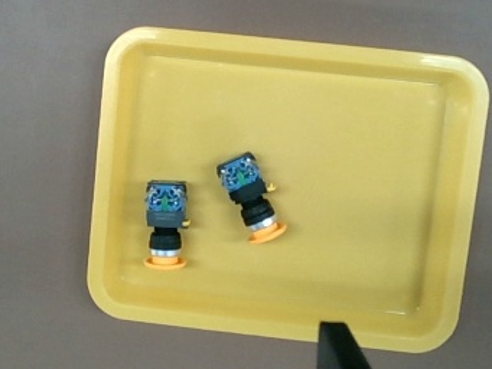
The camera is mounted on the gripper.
What's the actual width across the yellow tray @ [364, 136]? A rough figure will do. Don't use digits.
Answer:
thirteen inches
Report the depth value at the yellow tray @ [364, 136]. A rough figure will do. Don't use digits.
Answer:
twenty inches
